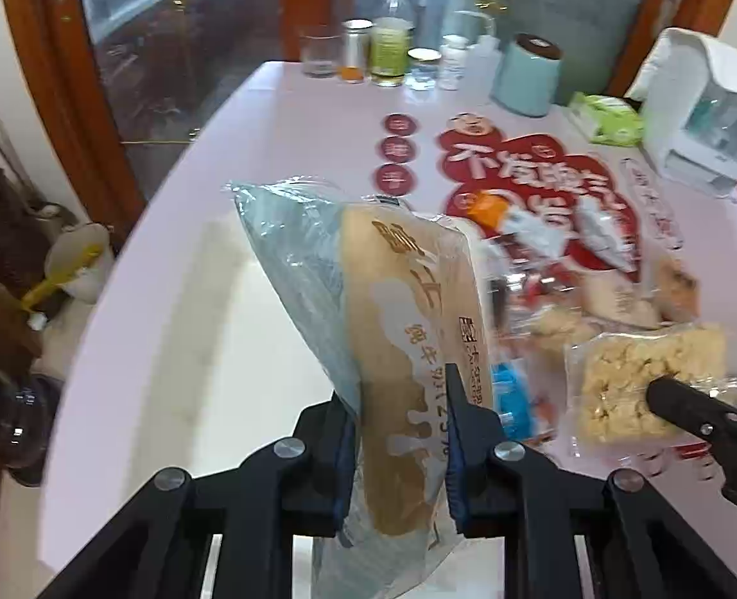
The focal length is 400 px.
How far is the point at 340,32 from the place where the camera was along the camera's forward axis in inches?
22.75

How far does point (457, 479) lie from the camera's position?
78mm

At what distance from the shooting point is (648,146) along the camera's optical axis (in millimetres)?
581

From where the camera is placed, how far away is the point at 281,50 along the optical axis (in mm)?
708

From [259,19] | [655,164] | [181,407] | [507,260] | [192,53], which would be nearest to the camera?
[181,407]

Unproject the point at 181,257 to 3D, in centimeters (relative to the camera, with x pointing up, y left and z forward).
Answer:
(4.4, 21.2, 41.0)

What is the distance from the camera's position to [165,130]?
0.91m

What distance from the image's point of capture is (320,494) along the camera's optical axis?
74 mm

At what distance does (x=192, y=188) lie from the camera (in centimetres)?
46.9

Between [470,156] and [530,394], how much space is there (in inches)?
14.04

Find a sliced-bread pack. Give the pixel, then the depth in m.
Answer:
(395, 328), 0.097 m

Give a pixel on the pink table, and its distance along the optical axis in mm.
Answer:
(130, 303), 373 mm

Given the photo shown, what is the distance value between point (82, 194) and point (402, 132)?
1.12 metres

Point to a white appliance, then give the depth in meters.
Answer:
[709, 111], 0.447 meters

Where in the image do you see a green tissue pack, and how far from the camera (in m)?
(610, 116), 0.562 m

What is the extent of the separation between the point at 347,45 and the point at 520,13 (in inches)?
13.36

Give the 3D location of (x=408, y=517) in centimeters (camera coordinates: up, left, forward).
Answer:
(-6.4, -1.1, 10.2)

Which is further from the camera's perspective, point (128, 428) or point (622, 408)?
point (128, 428)

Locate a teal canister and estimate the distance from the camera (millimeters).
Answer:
(526,74), 557 millimeters

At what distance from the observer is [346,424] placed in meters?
0.09

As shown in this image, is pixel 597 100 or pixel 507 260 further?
pixel 597 100

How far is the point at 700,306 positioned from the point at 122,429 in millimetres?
723
